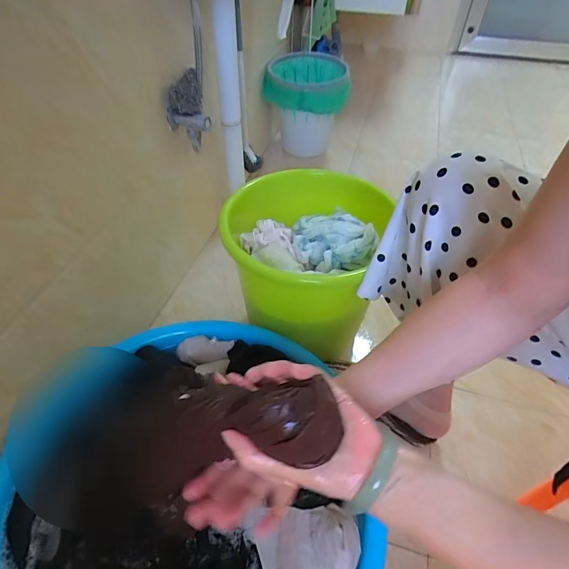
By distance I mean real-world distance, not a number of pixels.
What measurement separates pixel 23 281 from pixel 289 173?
0.484 meters

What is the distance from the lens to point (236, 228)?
752 mm

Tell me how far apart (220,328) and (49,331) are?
253 millimetres

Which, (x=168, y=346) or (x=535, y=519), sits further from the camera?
(x=168, y=346)

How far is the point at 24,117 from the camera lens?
45.2cm

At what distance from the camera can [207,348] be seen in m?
0.619

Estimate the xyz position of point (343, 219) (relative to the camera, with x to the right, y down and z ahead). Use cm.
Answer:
(11.0, -12.2, 69.7)

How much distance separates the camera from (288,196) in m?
0.760

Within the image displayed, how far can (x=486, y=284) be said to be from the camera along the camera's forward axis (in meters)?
0.342

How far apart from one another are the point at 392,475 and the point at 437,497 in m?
0.032

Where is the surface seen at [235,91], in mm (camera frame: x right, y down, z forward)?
(-149, -589, 1140)

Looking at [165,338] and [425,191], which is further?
[165,338]

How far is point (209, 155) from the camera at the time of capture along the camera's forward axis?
3.305 feet

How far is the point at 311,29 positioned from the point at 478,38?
124.6 centimetres

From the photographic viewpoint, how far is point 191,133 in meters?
0.765

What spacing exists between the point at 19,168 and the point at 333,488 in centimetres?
49.9

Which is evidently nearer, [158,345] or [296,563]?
[296,563]

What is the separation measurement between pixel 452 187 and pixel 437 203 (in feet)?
0.076

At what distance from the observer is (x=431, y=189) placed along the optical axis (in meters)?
0.433

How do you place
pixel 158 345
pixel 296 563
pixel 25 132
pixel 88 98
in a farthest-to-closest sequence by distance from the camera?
pixel 158 345
pixel 88 98
pixel 25 132
pixel 296 563

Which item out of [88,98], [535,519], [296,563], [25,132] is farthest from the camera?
[88,98]

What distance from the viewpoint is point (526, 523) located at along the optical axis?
23.9 centimetres

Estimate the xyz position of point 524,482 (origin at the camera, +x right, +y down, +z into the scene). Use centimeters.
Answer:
(41.2, 33.9, 64.2)
